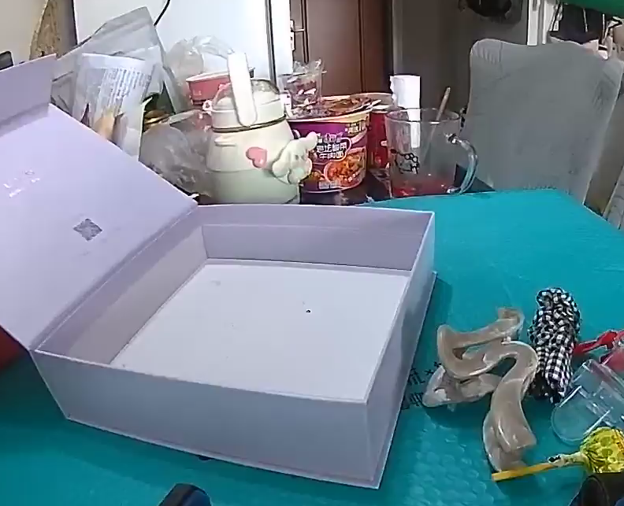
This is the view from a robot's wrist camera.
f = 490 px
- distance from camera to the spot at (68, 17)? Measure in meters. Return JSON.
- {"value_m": 0.988}
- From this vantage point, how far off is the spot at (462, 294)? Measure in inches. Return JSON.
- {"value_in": 14.4}
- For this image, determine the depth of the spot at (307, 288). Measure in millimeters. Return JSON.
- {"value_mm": 394}
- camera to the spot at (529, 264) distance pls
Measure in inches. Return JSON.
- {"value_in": 15.3}
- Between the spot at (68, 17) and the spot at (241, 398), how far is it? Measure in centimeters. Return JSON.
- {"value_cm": 117.5}
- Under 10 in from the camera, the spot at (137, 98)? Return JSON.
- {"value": false}
